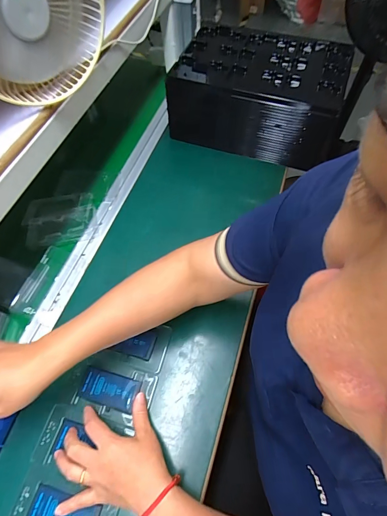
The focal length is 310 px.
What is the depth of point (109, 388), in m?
0.452
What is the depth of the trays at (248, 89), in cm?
69.2
